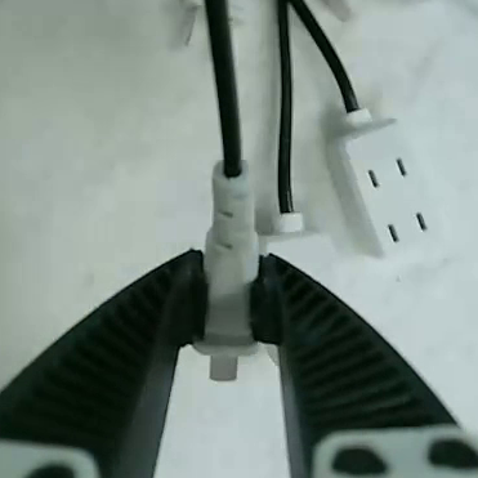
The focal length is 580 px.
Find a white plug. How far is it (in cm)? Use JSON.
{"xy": [380, 182], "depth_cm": 21.6}
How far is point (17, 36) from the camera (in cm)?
21.7
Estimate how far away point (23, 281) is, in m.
0.22
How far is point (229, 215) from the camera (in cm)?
11.5
